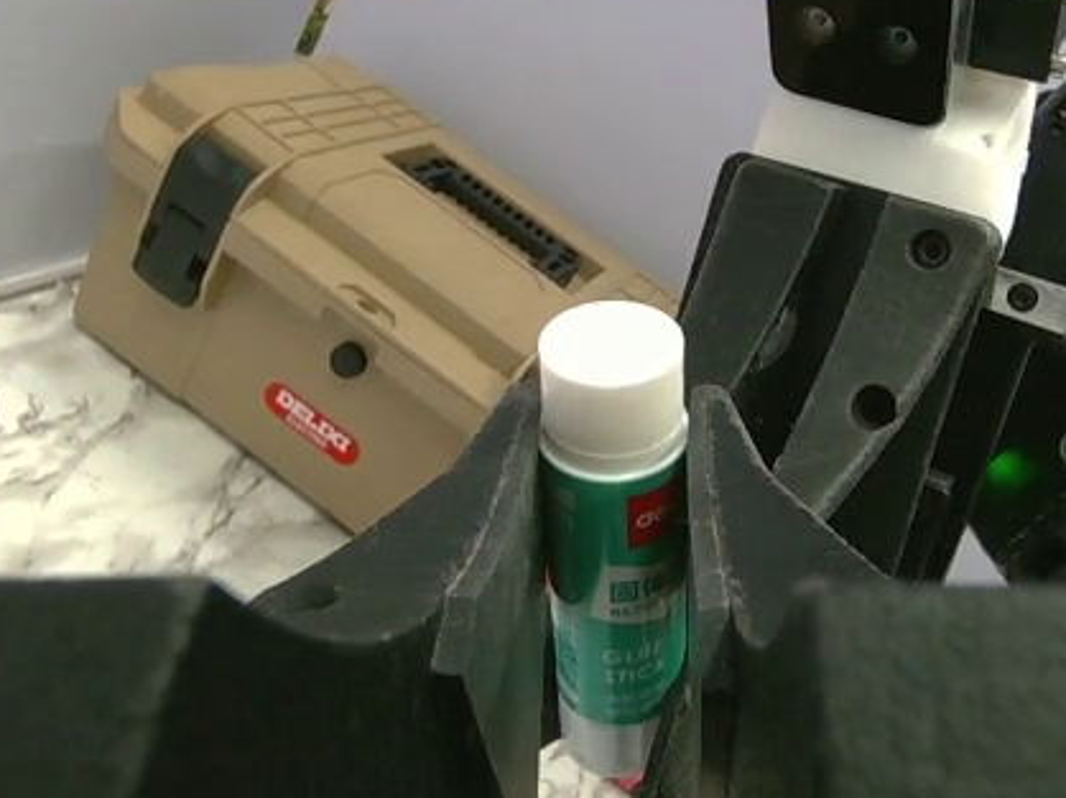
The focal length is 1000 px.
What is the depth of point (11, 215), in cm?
70.8
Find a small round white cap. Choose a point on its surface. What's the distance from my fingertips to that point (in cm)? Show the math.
Where the fingertips would meet: pixel (623, 409), depth ≈ 14.9 cm
Small round white cap: pixel (613, 353), depth ≈ 12.1 cm
Forward = object depth - fingertip depth = 12.1 - 14.9 = -2.8 cm
Right of the fingertips ≈ 0.0 cm
Down from the fingertips ≈ -1.0 cm
Total distance = √(forward² + right² + down²) = √((-2.8)² + 0.0² + (-1.0)²) = 3.0 cm
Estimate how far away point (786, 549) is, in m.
0.09
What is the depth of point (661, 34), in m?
0.81
